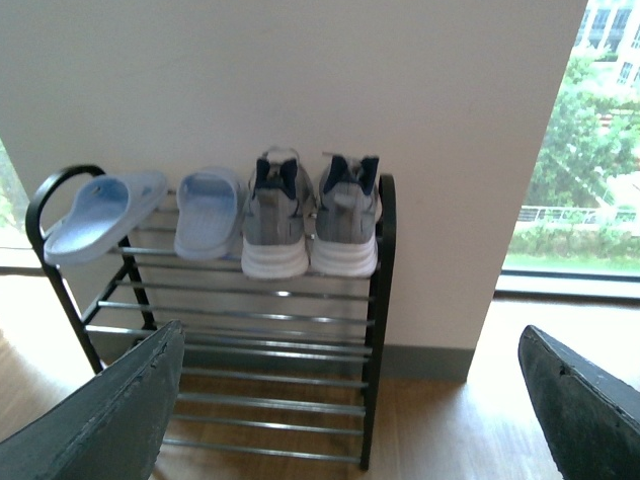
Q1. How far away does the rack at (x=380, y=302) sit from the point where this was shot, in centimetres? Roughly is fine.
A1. About 50 cm.

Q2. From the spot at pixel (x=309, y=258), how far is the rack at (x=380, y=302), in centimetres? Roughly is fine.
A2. Straight line: 11 cm.

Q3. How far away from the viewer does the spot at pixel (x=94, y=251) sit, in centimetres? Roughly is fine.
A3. Estimated at 49 cm.

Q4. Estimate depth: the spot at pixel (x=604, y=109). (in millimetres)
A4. Roughly 854 mm from the viewpoint.

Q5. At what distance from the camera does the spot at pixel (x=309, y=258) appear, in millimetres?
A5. I'd say 530 mm.

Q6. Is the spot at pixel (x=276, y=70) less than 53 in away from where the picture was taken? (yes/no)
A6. Yes.

